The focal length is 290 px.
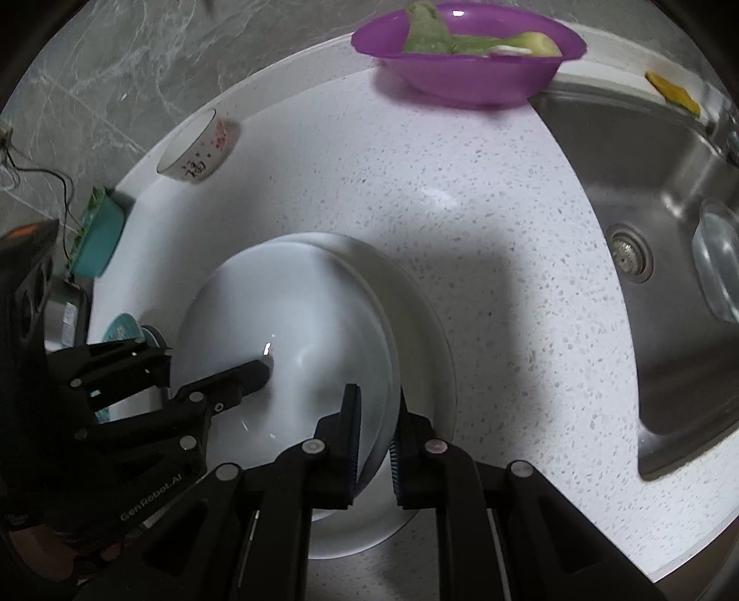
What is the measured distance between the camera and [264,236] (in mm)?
233

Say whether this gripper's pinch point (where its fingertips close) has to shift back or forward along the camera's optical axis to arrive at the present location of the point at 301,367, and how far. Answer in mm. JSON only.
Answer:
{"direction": "forward", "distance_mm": 28}

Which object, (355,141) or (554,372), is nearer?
(554,372)

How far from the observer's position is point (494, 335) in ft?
0.507

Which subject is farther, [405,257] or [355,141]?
[355,141]

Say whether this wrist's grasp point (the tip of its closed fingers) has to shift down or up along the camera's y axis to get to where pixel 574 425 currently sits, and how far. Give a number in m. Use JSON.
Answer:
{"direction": "down", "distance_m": 0.025}

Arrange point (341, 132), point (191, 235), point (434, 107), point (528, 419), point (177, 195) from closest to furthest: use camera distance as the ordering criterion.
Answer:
point (528, 419) → point (434, 107) → point (341, 132) → point (191, 235) → point (177, 195)

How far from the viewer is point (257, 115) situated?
31.4 centimetres

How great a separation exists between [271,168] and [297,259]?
0.196 meters

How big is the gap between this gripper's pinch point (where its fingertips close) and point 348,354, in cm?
2.7

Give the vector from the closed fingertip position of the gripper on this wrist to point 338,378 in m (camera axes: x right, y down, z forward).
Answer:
(-0.018, -0.005, 0.020)

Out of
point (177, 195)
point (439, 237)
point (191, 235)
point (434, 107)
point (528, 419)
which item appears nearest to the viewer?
point (528, 419)

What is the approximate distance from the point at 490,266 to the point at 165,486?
199mm

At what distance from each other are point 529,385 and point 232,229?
0.944ft

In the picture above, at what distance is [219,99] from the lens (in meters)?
0.281

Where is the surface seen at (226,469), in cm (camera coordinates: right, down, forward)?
(-4.1, 4.2, 6.5)

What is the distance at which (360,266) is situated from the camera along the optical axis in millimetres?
139

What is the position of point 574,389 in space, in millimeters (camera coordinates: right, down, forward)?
(120, 41, 131)

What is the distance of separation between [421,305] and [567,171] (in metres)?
0.171

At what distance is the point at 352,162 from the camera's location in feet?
0.731

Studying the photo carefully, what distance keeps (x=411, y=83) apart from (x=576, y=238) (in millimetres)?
197

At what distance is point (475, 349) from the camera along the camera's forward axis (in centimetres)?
15.6

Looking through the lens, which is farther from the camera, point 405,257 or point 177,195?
point 177,195

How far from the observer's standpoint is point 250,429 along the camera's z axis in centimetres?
15.1

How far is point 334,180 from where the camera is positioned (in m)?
0.223

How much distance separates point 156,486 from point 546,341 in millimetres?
199

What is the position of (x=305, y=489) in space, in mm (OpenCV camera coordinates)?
(-17, 45, 65)
